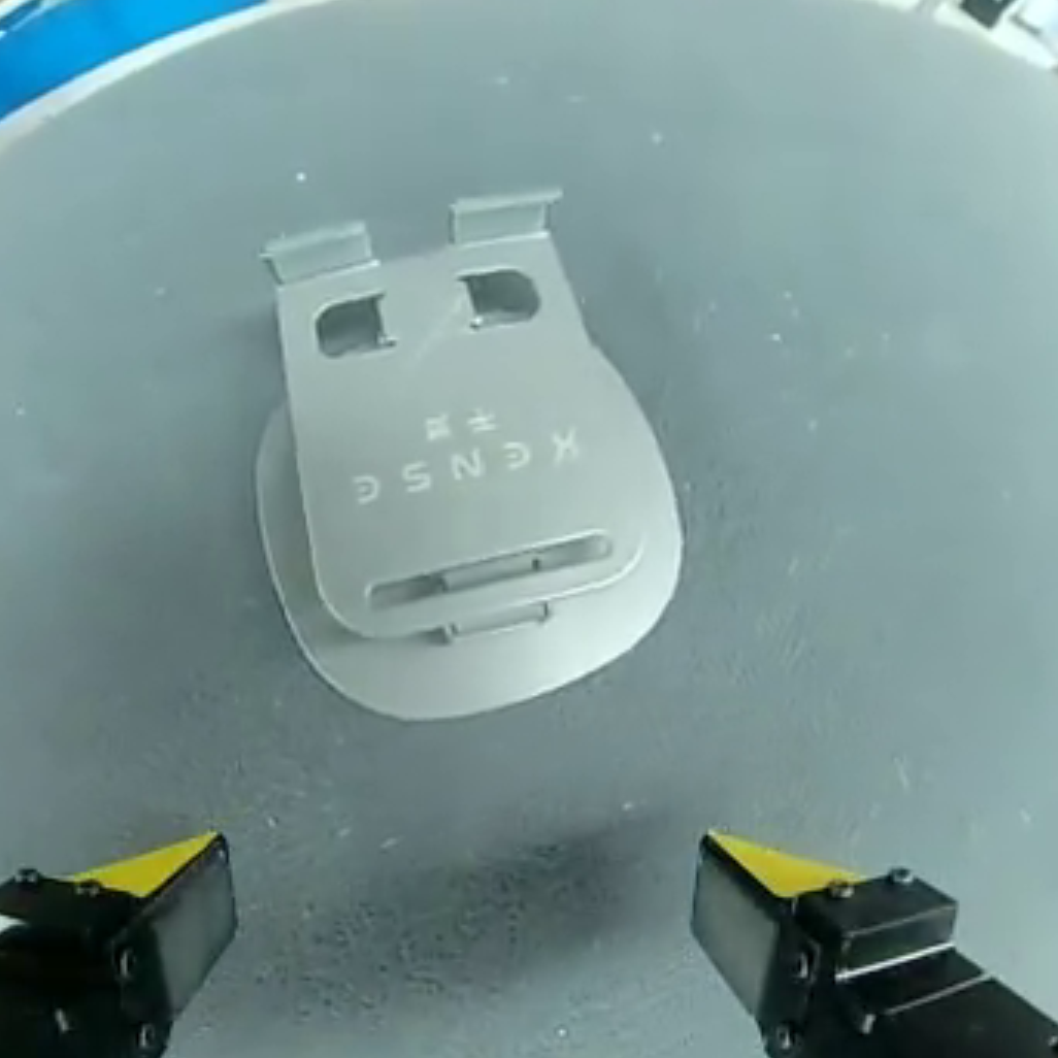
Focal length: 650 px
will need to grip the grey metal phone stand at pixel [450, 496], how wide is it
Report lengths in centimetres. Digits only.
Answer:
8.7
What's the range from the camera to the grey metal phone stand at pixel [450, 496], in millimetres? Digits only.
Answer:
113
